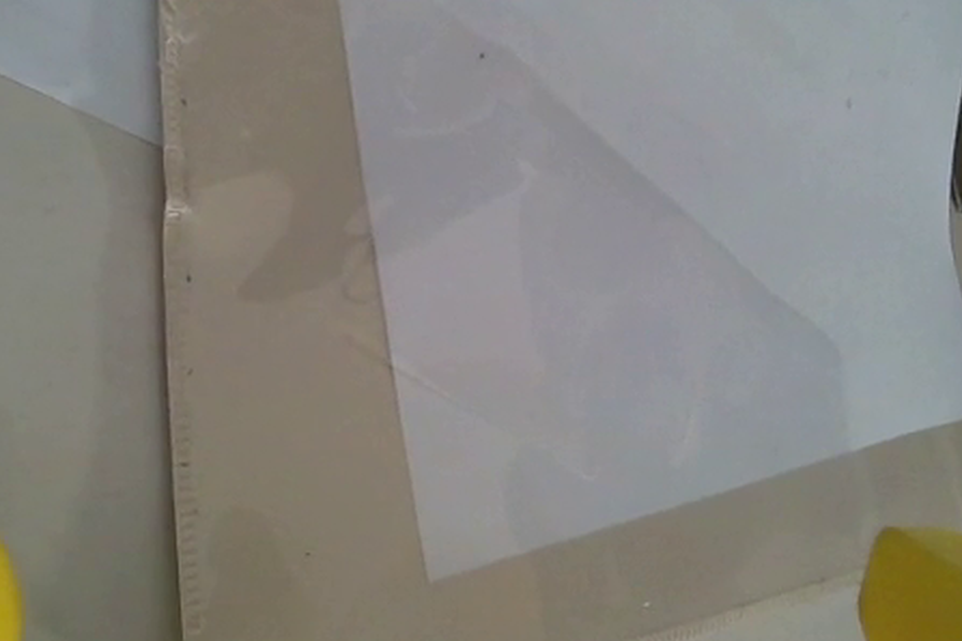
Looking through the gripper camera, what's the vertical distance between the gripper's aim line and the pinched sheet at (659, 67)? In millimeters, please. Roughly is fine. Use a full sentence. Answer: For the arm to point straight at the pinched sheet at (659, 67), its up/down shift in the gripper's own frame is 20 mm up.
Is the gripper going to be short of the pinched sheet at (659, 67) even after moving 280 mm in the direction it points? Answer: no
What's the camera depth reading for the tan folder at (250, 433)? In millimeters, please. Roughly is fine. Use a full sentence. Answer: The depth of the tan folder at (250, 433) is 151 mm.
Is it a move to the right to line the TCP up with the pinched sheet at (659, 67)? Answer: yes
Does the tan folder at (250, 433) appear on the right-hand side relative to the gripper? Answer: no
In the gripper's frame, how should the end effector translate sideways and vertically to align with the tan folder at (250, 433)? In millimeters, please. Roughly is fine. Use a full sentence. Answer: The alignment correction needed for the tan folder at (250, 433) in gripper coordinates is 33 mm left and 21 mm down.
